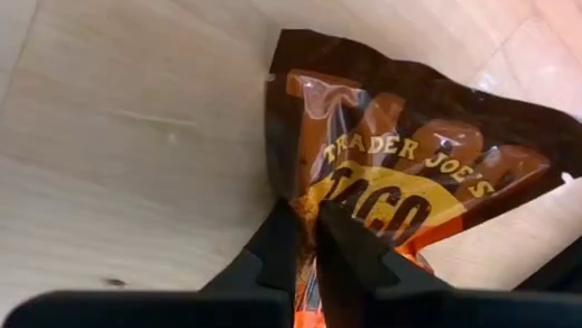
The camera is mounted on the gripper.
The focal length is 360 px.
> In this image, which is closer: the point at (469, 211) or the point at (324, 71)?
point at (324, 71)
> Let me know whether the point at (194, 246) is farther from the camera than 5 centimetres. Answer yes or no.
Yes
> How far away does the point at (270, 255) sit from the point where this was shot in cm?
7.1
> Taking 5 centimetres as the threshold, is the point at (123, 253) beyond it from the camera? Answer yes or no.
Yes
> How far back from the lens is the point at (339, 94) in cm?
9.1
